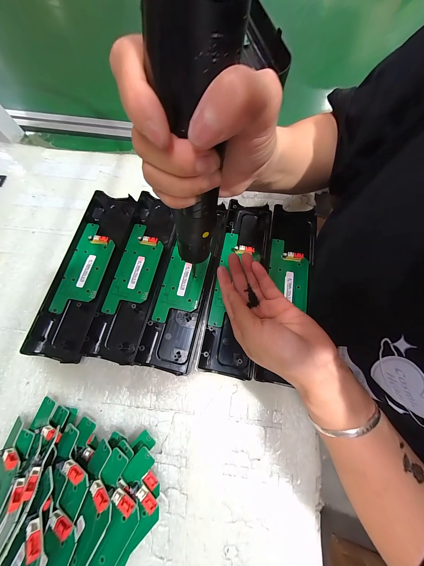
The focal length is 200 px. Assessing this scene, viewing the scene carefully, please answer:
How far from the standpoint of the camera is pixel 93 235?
300 millimetres

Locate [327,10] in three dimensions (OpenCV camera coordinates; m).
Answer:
(0.342, -0.804, 0.602)

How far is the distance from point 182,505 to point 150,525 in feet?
0.12

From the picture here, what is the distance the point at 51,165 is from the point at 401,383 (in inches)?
21.72

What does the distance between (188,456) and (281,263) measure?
261 millimetres

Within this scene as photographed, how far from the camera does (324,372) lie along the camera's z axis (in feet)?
0.55

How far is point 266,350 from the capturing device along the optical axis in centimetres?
17.6

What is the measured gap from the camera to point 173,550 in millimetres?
204

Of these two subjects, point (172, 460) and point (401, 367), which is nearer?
point (401, 367)

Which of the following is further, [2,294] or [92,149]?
[92,149]

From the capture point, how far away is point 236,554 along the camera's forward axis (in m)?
0.20

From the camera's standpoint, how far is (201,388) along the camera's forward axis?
24.8 cm

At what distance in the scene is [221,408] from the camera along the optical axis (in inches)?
9.60

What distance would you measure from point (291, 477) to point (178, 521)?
12.6 cm

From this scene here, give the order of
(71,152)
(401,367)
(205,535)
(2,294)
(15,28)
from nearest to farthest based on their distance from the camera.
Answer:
(401,367), (205,535), (2,294), (71,152), (15,28)

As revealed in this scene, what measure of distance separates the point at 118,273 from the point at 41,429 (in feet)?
0.62

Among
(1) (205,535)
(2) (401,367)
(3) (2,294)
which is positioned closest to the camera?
(2) (401,367)

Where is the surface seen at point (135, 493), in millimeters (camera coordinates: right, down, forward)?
(-72, 198, 193)

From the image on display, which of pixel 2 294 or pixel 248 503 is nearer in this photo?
pixel 248 503

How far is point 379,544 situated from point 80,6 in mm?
1320

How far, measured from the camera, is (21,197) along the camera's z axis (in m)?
0.34

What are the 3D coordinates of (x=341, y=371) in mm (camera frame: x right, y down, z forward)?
(110, 75, 173)

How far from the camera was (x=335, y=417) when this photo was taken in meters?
0.17
